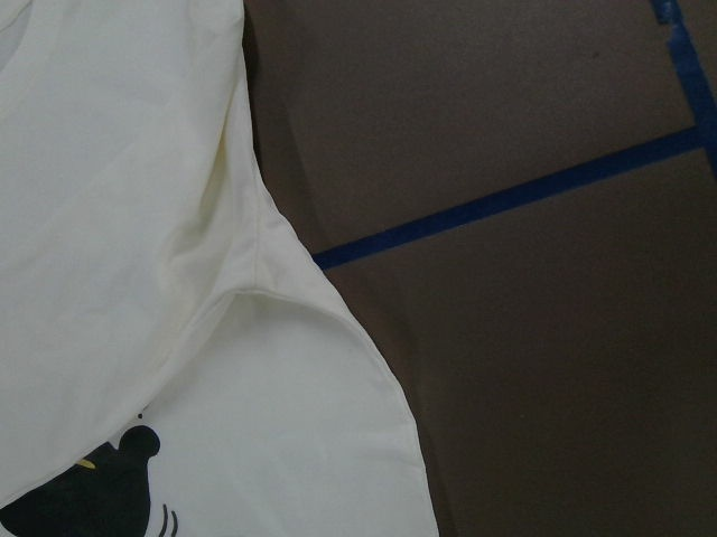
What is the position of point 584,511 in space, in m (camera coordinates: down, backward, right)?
(0.113, -0.237, 0.103)

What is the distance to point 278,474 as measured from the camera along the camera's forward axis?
0.28 m

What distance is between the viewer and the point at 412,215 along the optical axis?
0.27 metres

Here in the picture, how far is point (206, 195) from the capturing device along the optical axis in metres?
0.29

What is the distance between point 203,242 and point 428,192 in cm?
12.8

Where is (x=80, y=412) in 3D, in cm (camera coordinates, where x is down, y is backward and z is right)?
(8.9, -31.7, -17.1)

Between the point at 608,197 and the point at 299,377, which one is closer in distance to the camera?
the point at 608,197

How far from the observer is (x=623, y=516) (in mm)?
232

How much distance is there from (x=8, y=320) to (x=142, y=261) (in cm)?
12.0

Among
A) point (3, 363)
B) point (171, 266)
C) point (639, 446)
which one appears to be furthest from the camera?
point (3, 363)

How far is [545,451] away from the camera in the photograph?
243mm

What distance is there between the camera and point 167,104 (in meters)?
0.31

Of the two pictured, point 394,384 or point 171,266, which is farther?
point 171,266

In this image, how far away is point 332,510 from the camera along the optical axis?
27.0 centimetres

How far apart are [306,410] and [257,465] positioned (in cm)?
4.7

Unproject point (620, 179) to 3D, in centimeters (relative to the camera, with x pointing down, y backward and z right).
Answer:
(-4.0, -23.8, 11.9)

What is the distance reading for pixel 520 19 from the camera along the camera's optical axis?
25.4 cm

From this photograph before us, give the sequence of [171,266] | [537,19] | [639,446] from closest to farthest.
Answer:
1. [639,446]
2. [537,19]
3. [171,266]

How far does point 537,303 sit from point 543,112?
0.09m

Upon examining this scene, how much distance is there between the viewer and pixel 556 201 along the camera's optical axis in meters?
0.25

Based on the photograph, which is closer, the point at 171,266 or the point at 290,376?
the point at 290,376

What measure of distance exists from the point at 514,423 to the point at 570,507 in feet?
0.14

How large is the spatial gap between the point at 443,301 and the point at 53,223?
10.09 inches
